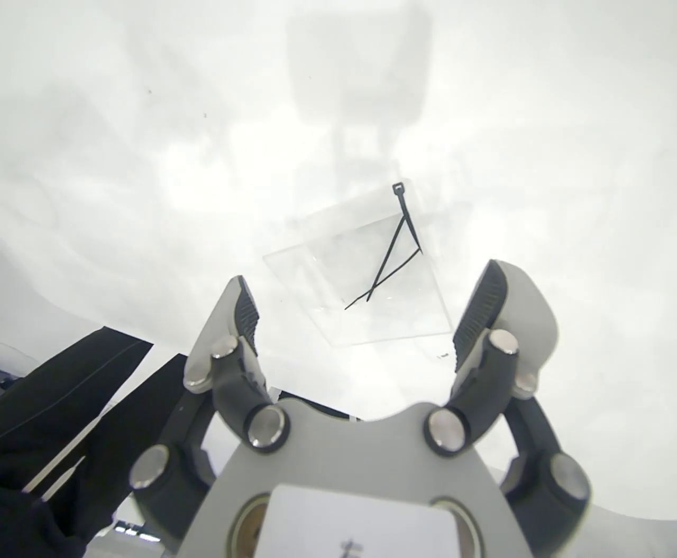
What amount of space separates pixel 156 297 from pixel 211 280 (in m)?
0.089

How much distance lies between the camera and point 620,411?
9.19 inches

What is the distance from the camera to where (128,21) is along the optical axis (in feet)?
0.391

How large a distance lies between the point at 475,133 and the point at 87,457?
931 millimetres

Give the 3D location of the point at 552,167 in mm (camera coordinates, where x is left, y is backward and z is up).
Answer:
(-103, -125, 49)

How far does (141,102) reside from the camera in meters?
0.142

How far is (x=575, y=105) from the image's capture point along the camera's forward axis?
0.357ft

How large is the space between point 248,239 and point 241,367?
137 millimetres

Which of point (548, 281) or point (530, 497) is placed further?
point (548, 281)

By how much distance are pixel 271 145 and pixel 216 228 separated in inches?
3.49

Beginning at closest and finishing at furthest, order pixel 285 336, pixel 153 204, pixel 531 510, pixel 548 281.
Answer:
pixel 531 510 < pixel 548 281 < pixel 153 204 < pixel 285 336

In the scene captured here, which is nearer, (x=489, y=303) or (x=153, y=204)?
(x=489, y=303)

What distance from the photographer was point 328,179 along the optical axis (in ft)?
0.493

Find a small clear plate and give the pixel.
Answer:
[365, 323]

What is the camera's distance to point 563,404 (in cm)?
24.3

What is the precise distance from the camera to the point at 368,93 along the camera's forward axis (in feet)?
0.394

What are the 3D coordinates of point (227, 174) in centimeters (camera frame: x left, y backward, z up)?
(9.0, -16.0, 5.9)

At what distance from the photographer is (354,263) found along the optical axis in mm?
186
